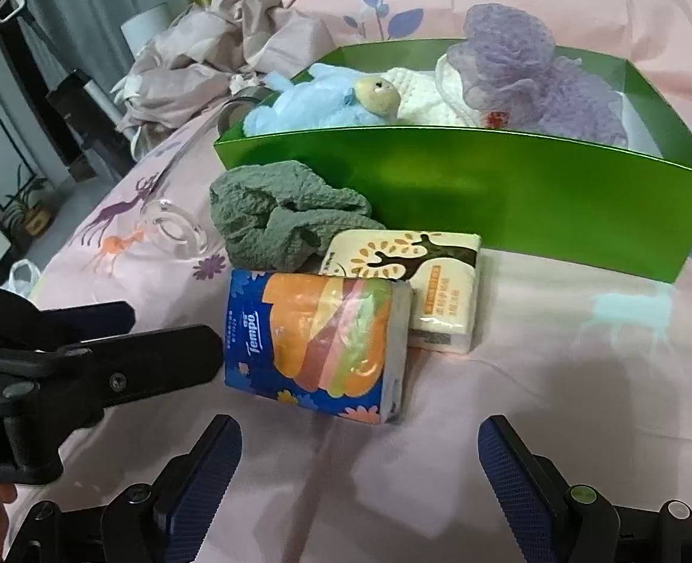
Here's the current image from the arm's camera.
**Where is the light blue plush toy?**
In the green box

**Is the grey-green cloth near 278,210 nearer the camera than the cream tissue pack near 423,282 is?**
No

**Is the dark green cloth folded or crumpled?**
Crumpled

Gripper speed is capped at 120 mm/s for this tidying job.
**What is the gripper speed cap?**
The gripper speed is capped at 120 mm/s.

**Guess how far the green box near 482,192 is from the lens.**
16.2 cm

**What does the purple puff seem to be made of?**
It seems to be made of soft plastic mesh.

